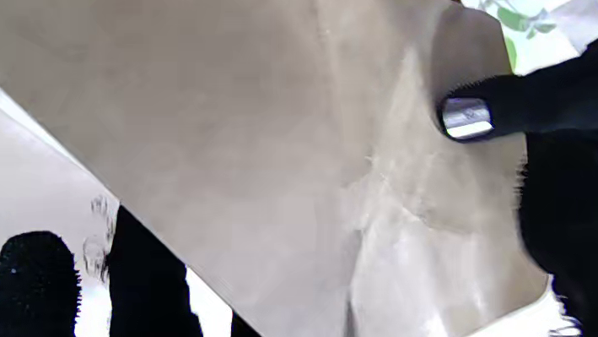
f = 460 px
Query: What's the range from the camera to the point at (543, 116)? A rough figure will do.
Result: about 17 centimetres
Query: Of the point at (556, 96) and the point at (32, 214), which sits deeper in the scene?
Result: the point at (32, 214)
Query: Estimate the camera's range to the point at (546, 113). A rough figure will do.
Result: about 17 centimetres
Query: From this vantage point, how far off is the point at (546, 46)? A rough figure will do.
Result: about 97 centimetres
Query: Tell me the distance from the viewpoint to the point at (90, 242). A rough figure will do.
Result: about 44 centimetres
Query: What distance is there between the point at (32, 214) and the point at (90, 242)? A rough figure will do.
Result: about 6 centimetres
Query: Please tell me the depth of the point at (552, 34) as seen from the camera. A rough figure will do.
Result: about 99 centimetres
